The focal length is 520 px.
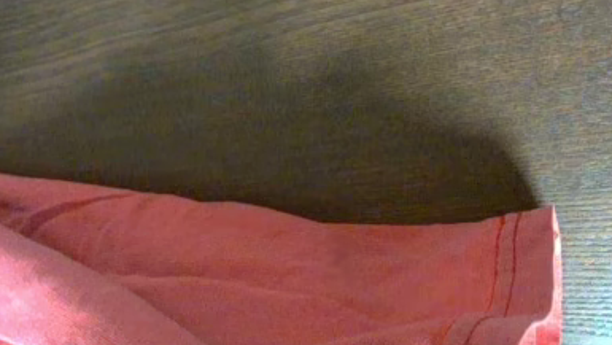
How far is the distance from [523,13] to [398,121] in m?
0.064

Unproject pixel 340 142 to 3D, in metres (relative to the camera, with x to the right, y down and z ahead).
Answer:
(0.016, -0.013, 0.237)

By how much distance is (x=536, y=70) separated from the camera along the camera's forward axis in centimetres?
20.5

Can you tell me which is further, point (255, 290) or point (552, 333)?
point (255, 290)

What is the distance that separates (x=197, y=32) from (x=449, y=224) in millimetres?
149

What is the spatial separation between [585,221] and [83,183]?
250 mm

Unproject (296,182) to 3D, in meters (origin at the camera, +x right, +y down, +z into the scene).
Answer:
(-0.004, 0.005, 0.247)

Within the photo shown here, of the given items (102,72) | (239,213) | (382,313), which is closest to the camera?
(382,313)

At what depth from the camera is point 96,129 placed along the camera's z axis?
28.5 centimetres

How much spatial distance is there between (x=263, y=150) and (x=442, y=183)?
8.6 centimetres

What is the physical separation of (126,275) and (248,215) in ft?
0.223

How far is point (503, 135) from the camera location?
212 mm

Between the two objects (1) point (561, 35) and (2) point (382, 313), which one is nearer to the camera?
(1) point (561, 35)

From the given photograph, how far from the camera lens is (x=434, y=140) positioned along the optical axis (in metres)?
0.222

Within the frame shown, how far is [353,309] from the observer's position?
227 mm

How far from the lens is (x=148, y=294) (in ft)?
0.808

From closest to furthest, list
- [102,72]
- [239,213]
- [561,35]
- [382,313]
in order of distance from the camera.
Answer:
[561,35] < [382,313] < [239,213] < [102,72]

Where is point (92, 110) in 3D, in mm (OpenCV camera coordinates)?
(-114, -33, 284)

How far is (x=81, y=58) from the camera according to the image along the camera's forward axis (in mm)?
282

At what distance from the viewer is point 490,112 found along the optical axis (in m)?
0.213

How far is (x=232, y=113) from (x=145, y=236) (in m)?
0.077

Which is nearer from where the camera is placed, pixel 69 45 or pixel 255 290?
pixel 255 290

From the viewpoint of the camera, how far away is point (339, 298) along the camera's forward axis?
0.757 feet
